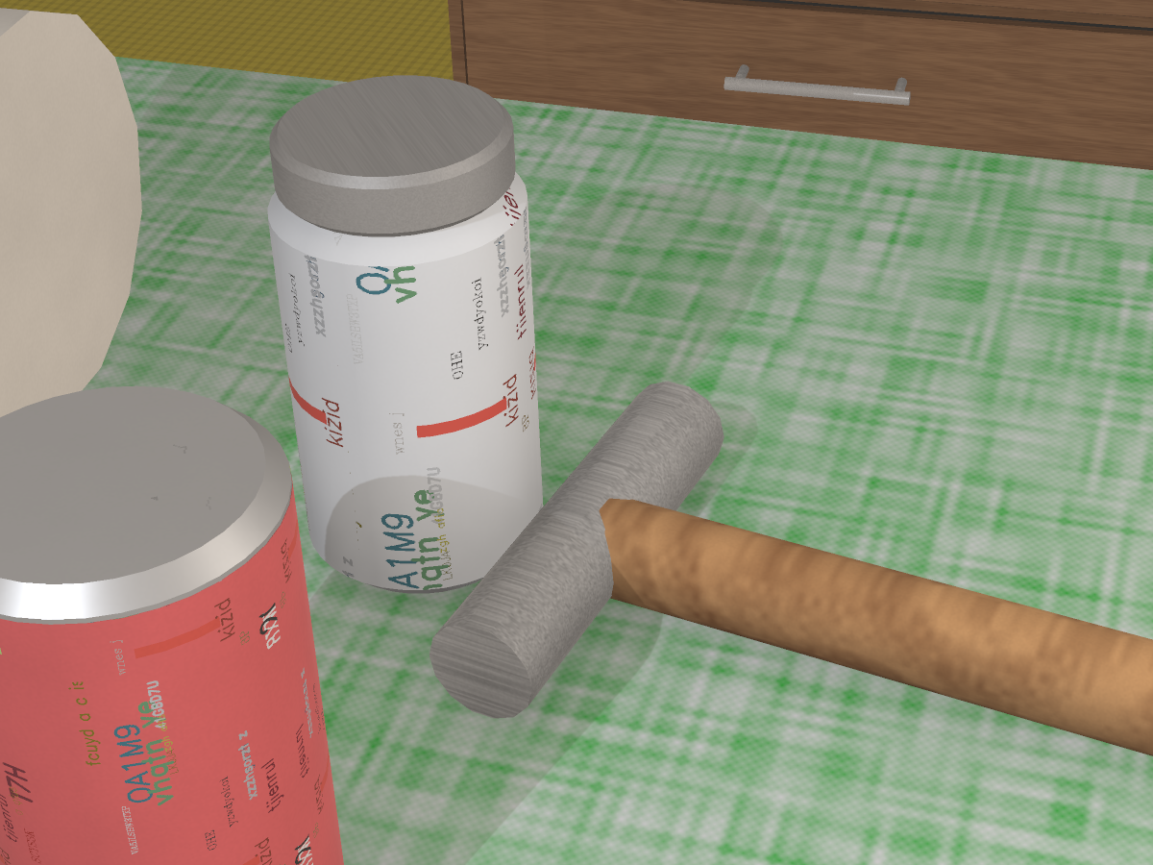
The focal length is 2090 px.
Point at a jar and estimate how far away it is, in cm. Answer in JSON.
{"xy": [407, 328], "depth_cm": 47.3}
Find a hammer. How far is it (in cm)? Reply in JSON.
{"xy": [765, 596], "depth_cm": 48.8}
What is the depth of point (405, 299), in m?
0.47
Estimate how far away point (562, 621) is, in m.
0.48
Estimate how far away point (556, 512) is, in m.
0.51
